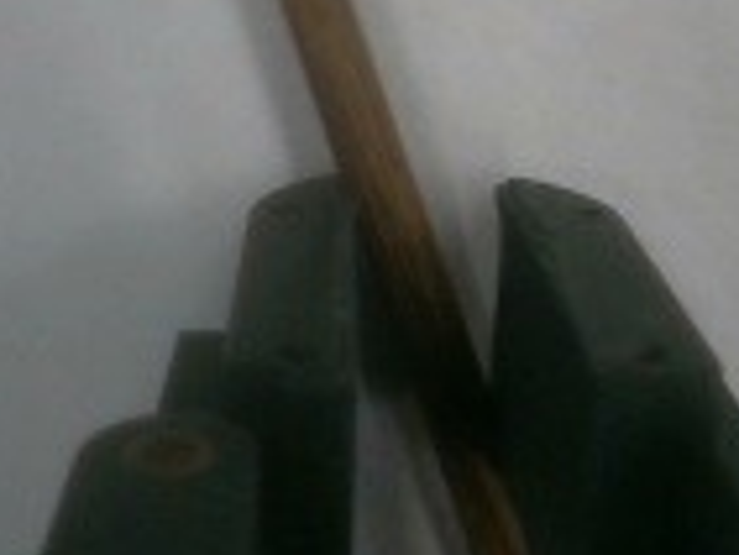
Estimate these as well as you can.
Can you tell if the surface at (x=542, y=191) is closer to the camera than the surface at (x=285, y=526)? no
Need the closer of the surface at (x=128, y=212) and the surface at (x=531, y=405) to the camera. Looks like the surface at (x=531, y=405).
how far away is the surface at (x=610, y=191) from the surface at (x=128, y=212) 47 mm
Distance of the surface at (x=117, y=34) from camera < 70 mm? no
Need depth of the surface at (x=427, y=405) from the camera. 100 mm.
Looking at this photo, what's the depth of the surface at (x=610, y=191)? Roughly 113 mm from the viewpoint.
